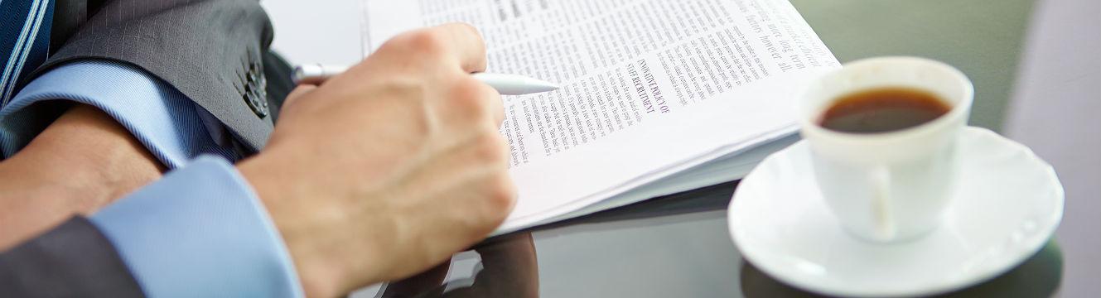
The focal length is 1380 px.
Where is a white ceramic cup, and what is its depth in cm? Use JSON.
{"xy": [890, 158], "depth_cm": 54.5}
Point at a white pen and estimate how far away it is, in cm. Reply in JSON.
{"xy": [485, 77], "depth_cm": 73.3}
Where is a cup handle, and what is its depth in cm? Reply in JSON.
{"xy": [882, 204], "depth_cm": 55.3}
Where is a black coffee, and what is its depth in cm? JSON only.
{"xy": [883, 110], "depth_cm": 59.3}
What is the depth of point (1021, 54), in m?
0.745
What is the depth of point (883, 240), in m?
0.569
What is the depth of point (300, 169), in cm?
62.3
